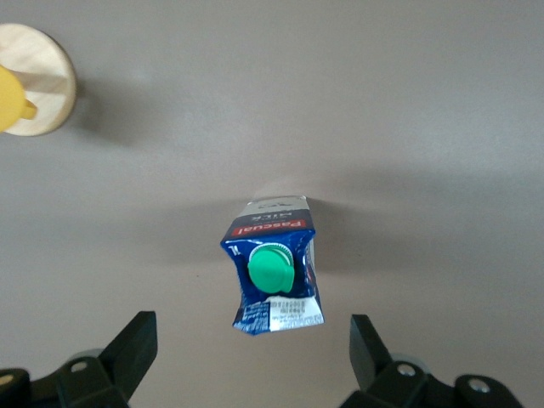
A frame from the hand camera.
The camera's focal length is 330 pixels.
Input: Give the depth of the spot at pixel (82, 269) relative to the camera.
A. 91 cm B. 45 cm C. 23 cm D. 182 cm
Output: B
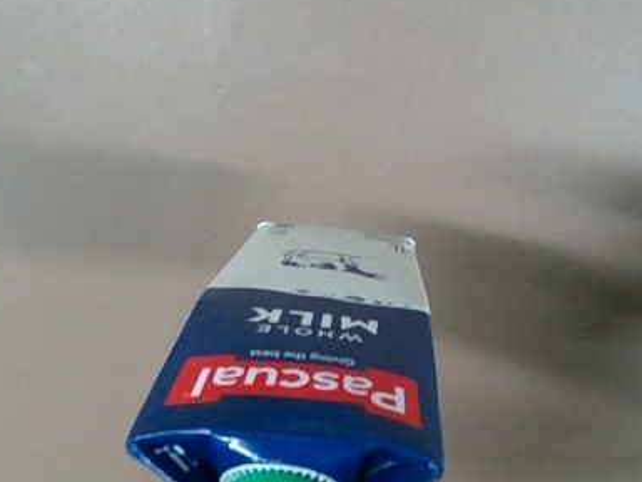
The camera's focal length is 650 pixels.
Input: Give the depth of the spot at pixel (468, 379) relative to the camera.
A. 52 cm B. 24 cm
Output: A
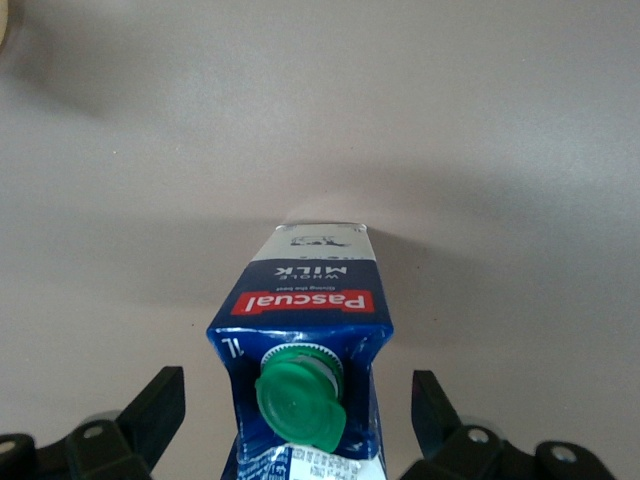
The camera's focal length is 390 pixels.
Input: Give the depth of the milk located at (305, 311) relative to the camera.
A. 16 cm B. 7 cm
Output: A
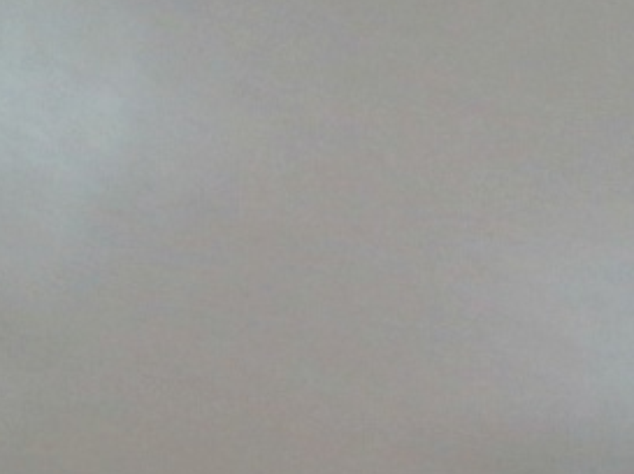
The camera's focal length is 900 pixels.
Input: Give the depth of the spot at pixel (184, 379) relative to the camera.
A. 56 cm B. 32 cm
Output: A
